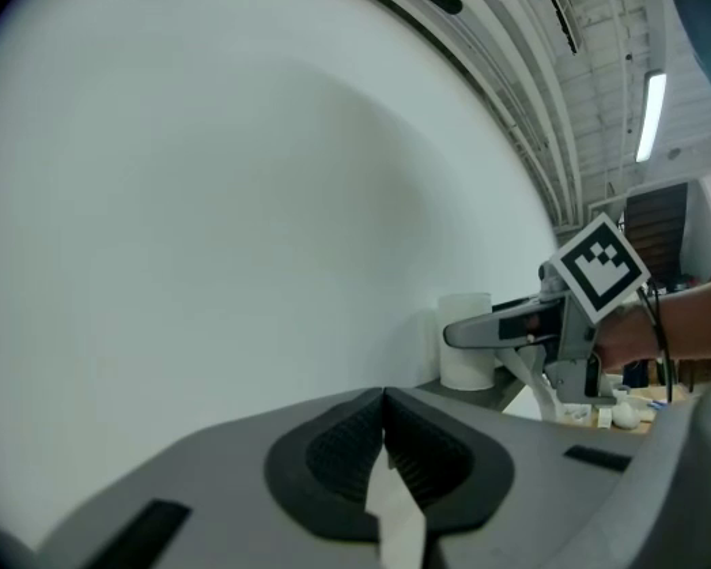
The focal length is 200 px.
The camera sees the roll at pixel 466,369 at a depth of 18.4 centimetres.
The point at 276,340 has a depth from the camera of 14.8 centimetres.
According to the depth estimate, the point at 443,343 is 20.6 centimetres from the camera.
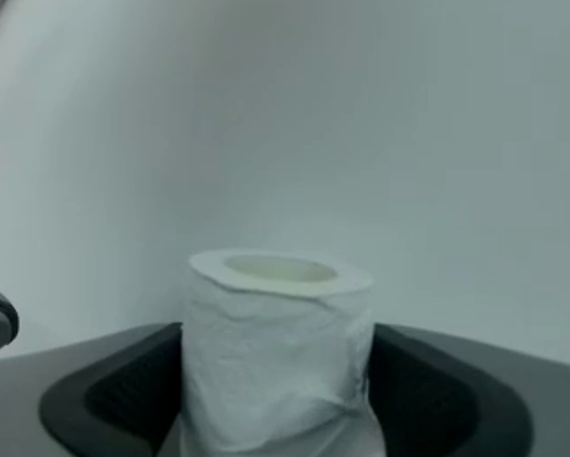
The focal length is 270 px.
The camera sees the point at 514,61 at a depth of 9.2 centimetres.
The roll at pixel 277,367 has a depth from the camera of 6.4 centimetres.
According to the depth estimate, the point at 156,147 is 17.1 centimetres from the camera.
